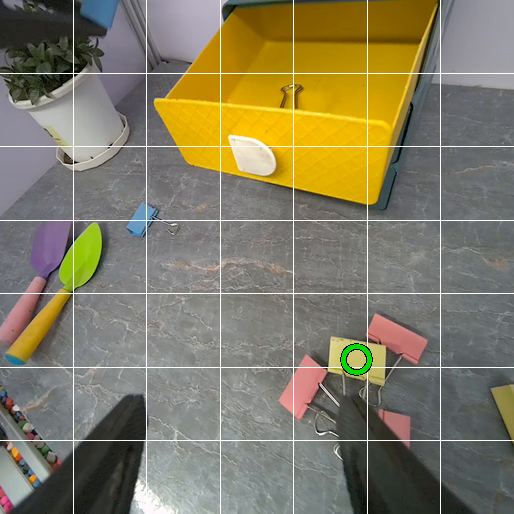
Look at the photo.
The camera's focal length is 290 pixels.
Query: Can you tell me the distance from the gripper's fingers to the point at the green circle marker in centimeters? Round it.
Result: 22
